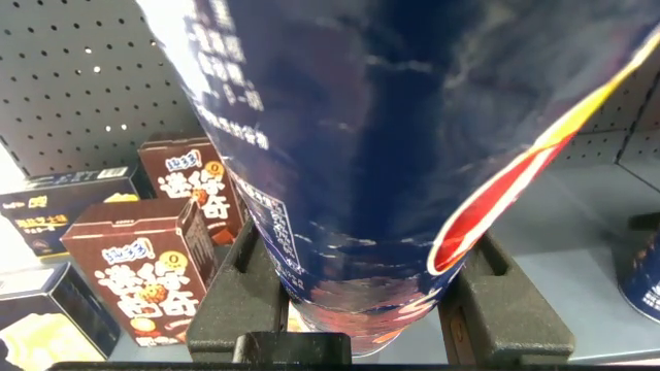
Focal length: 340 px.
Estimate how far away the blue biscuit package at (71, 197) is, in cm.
42.4
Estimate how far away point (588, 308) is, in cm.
34.0
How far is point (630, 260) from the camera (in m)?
0.39
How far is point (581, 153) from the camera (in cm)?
52.9
